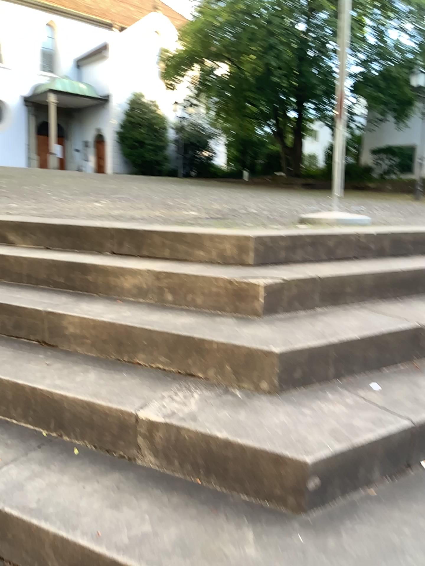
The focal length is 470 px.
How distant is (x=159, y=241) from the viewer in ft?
7.97

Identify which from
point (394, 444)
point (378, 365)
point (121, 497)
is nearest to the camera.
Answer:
point (121, 497)

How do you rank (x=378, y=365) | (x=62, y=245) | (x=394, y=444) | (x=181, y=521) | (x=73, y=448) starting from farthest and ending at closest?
1. (x=62, y=245)
2. (x=378, y=365)
3. (x=73, y=448)
4. (x=394, y=444)
5. (x=181, y=521)

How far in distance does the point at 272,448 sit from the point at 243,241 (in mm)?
1254

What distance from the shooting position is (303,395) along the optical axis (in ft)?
4.67

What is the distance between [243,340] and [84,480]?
0.65 m

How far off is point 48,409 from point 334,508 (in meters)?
0.91

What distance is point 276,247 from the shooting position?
2.36 metres

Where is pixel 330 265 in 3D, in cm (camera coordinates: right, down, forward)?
(58, -6, 235)

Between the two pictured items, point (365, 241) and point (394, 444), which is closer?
point (394, 444)

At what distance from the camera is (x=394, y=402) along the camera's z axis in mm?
1525

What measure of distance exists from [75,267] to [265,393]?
1.23 metres

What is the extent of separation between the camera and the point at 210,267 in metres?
2.14

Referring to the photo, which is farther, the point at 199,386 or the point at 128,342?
the point at 128,342

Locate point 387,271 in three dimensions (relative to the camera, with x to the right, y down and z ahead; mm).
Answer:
(921, -25, 2486)

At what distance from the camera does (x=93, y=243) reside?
254cm

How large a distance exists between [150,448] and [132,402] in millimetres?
143

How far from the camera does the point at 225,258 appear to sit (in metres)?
2.27

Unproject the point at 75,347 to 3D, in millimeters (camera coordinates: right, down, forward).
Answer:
(-529, 273, 1840)

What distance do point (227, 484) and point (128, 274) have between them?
1167mm

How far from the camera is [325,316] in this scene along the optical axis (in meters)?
1.82

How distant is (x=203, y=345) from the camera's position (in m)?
1.61
